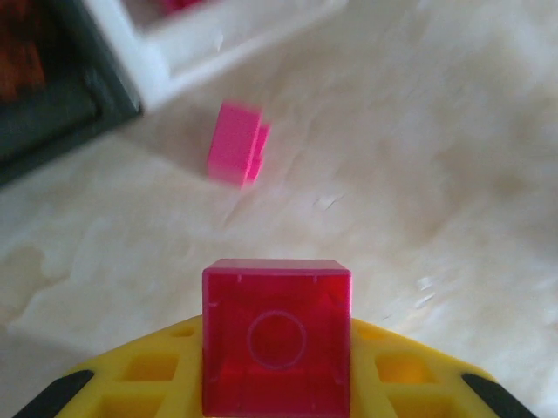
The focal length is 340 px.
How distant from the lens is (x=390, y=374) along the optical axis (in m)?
0.07

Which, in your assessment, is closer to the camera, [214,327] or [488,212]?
[214,327]

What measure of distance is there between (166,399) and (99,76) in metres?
0.13

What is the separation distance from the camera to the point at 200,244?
0.580 feet

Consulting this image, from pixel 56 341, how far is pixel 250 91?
0.16 m

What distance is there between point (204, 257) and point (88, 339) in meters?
0.07

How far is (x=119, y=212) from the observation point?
173 mm

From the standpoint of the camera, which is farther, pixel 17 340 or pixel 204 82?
pixel 204 82

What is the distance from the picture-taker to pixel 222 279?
0.07 metres

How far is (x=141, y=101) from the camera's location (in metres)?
0.15

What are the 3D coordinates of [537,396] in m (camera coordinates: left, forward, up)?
(-0.150, 0.192, -0.105)

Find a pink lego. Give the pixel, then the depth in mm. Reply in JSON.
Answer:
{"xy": [276, 313], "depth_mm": 70}

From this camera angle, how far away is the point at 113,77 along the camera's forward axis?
0.14 metres

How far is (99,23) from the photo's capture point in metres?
0.13

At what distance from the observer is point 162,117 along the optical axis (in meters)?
0.18

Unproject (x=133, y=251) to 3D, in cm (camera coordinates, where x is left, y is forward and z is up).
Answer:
(7.0, 17.1, -2.0)

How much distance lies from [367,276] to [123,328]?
0.13 m
